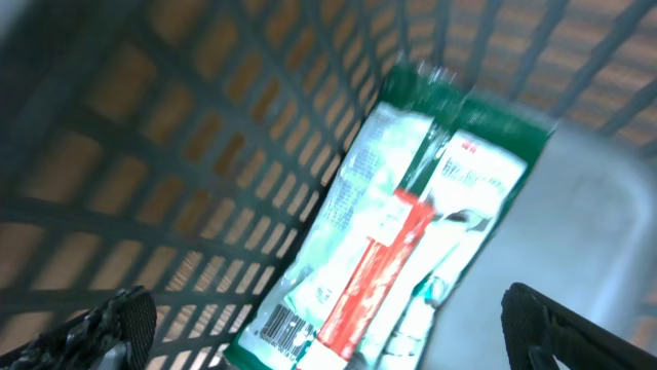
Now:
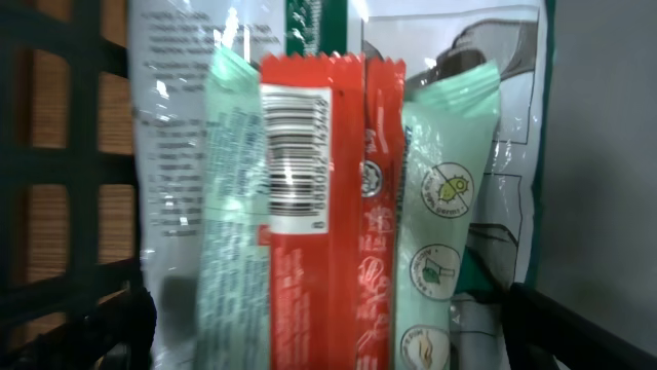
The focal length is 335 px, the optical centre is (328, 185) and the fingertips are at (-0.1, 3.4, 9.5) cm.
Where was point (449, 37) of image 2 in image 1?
[458, 208]
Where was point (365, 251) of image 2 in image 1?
[399, 256]
